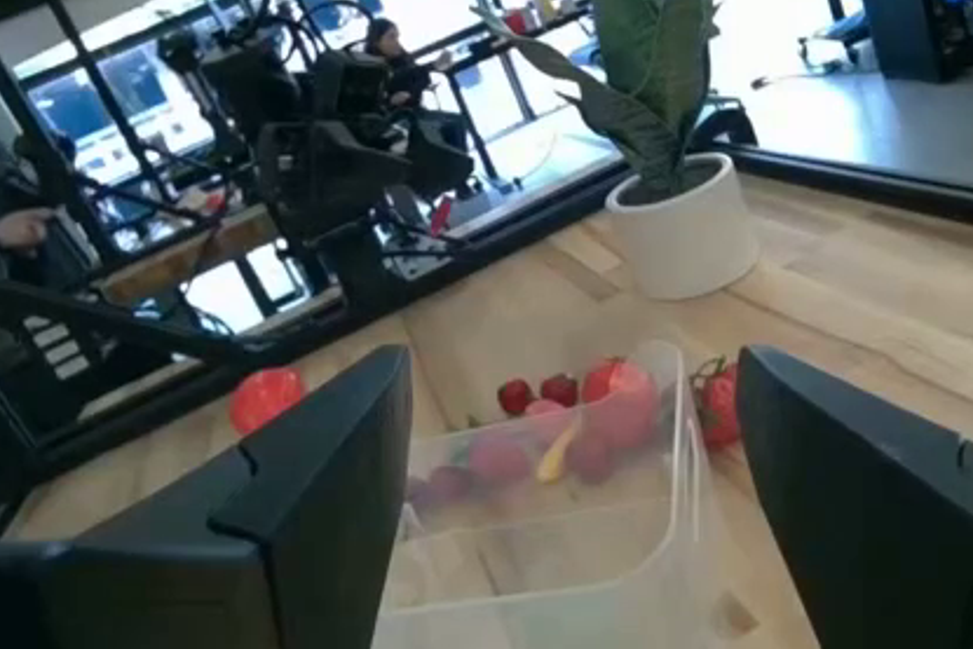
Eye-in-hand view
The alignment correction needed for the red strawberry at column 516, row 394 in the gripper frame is 13 mm left and 203 mm down.
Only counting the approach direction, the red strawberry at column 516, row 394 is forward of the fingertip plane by 328 mm.
